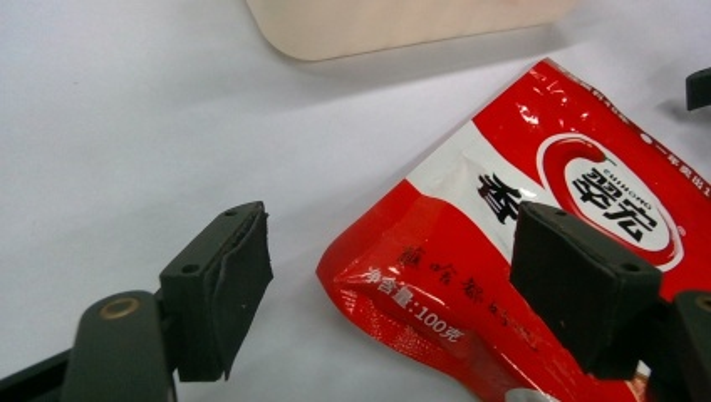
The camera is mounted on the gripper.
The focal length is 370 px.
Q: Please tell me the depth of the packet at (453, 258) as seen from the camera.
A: Roughly 137 mm
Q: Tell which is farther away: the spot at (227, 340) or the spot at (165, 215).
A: The spot at (165, 215)
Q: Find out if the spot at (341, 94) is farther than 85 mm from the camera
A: Yep
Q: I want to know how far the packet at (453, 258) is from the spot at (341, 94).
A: Roughly 96 mm
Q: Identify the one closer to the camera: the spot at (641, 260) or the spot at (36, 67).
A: The spot at (641, 260)
